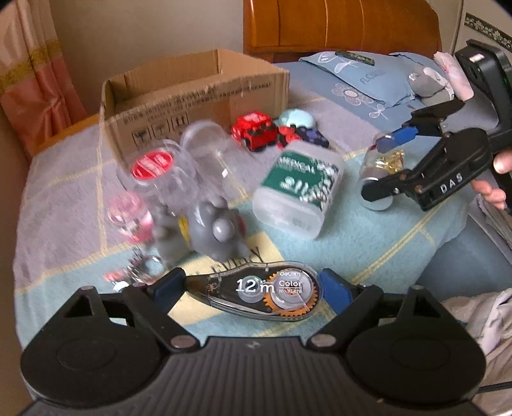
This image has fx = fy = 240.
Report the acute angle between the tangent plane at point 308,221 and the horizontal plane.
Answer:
88°
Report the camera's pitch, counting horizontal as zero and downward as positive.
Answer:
50°
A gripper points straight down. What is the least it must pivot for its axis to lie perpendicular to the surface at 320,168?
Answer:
4°
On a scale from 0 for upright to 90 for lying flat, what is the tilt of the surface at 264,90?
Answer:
3°
